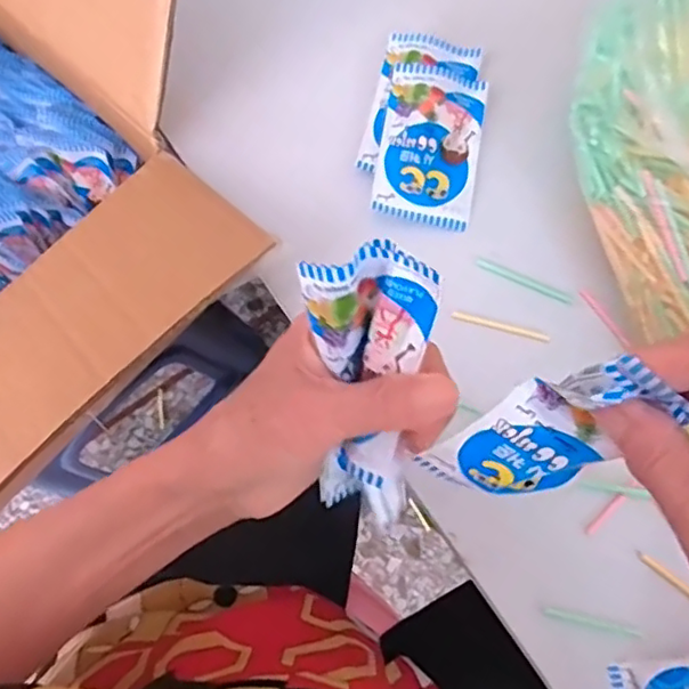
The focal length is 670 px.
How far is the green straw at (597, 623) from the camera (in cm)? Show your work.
Opposite edges: (542, 609), (640, 634)
Physical size ≈ 5.8 cm
Size in the image = √((640 - 542)² + (634 - 609)²) = 101 px
Depth = focal length · physical size / size in the image = 670 · 5.8 / 101 = 38.5 cm
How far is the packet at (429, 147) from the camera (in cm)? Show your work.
Opposite edges: (443, 69), (414, 221)
Physical size ≈ 10.2 cm
Size in the image = √((443 - 414)² + (221 - 69)²) = 155 px
Depth = focal length · physical size / size in the image = 670 · 10.2 / 155 = 44.1 cm
